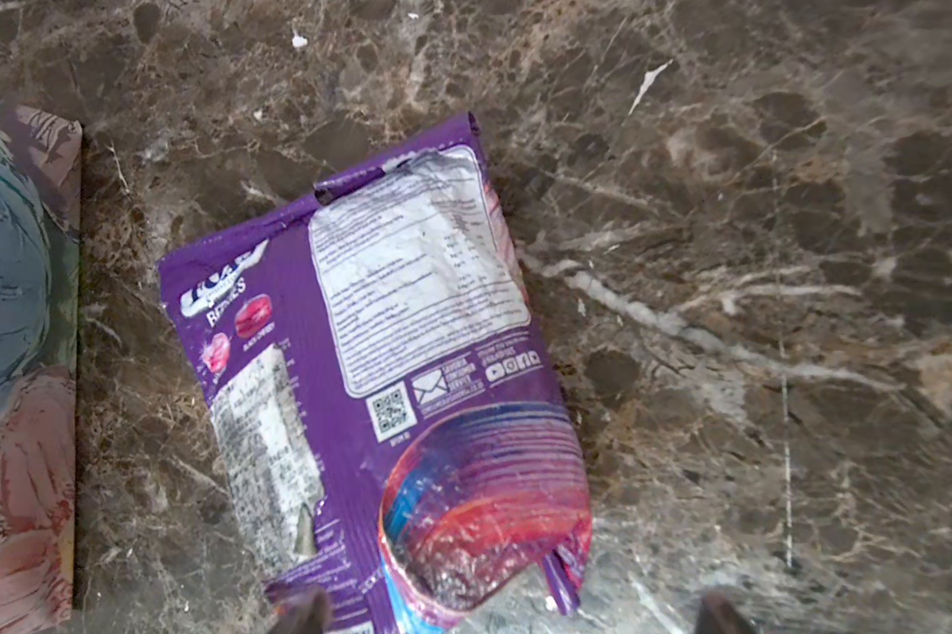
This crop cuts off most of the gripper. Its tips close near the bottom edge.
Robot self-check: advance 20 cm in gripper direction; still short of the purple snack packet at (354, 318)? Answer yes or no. no
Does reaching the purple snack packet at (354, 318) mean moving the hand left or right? left
